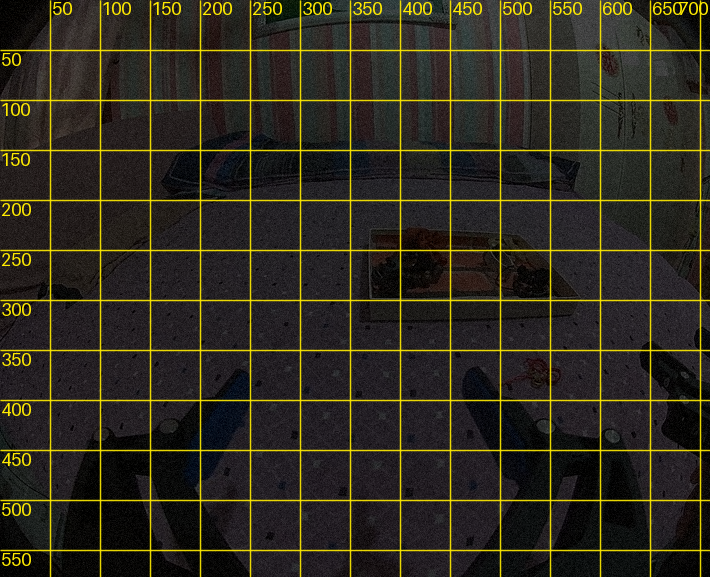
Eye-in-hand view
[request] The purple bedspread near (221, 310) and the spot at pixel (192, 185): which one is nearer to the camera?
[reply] the purple bedspread near (221, 310)
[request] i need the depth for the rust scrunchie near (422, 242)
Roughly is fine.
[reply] about 18 in
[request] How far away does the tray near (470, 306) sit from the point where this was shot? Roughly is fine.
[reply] about 13 in
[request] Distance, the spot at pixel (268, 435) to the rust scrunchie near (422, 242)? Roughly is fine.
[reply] about 15 in
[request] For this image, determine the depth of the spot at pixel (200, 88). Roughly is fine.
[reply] about 53 in
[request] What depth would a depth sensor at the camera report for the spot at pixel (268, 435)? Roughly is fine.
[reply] about 9 in
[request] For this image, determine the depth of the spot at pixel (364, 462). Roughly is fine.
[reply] about 8 in
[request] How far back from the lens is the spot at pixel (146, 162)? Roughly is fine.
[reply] about 39 in
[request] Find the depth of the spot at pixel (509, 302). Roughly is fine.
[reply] about 13 in
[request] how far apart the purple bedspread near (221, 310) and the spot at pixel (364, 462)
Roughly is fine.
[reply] about 12 in
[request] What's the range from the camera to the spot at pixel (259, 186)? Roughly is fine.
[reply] about 45 in
